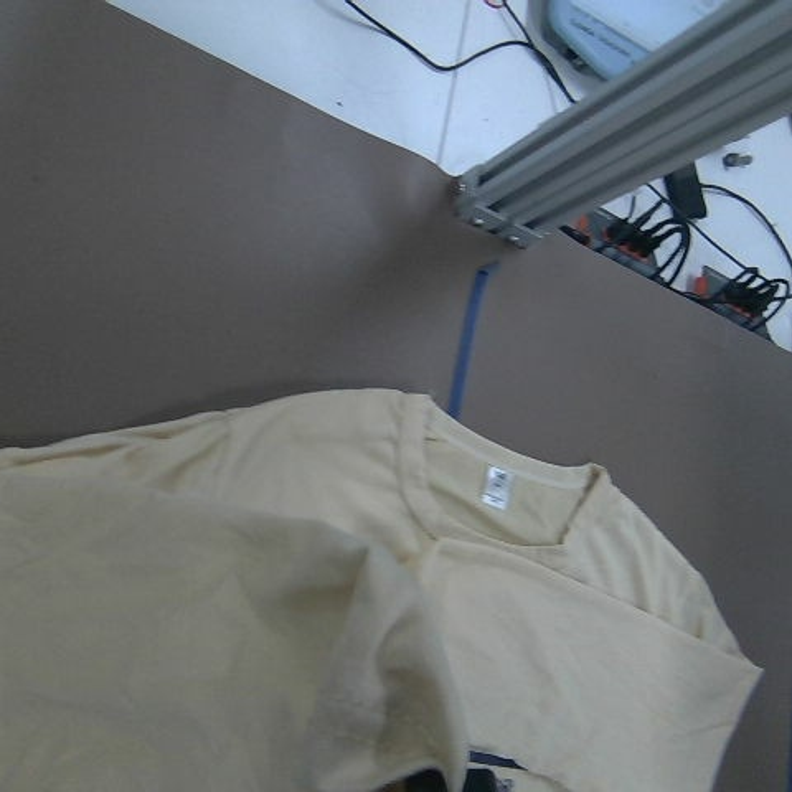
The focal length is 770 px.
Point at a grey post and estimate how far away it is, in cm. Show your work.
Position in the image: (660, 99)
Opposite edges: (663, 47), (713, 151)
Apparent span = sqrt((713 - 663)**2 + (151 - 47)**2) = 115 px
True span ~ 6.3 cm
Distance from the camera = focal length * true span / apparent span = 770 * 6.3 / 115 = 42.2 cm
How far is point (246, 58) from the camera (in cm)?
58.1
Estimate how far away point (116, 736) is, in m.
0.368
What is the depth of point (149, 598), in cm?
38.7
